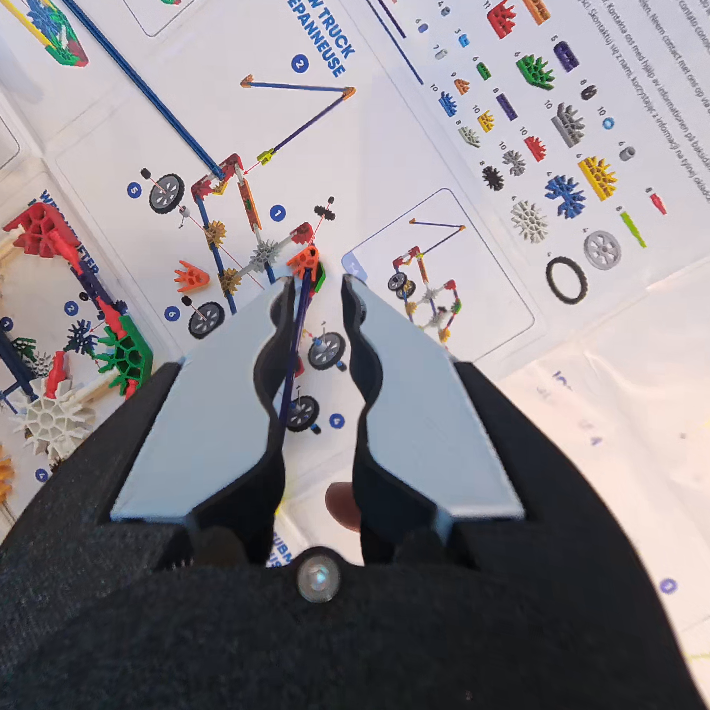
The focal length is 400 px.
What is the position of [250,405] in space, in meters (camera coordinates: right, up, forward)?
(-0.022, -0.010, 0.082)

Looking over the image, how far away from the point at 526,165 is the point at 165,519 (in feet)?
0.55

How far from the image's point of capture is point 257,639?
0.05 meters

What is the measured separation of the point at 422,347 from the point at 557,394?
0.310ft

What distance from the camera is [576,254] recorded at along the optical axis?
6.29 inches

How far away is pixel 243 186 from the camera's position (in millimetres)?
158

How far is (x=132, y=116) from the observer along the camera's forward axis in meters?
0.15

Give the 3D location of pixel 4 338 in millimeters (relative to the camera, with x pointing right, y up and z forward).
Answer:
(-164, 8, 170)

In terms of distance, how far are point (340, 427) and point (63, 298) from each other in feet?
0.46

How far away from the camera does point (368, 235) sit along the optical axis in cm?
16.1

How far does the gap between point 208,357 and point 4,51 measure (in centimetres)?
18.5

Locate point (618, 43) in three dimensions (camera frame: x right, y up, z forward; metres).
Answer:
(0.096, 0.116, 0.145)

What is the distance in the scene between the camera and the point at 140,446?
7.2cm

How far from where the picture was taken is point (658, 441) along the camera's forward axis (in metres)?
0.17

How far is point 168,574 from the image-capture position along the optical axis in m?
0.05

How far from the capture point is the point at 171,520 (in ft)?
0.21

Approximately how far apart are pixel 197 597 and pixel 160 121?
0.18 metres
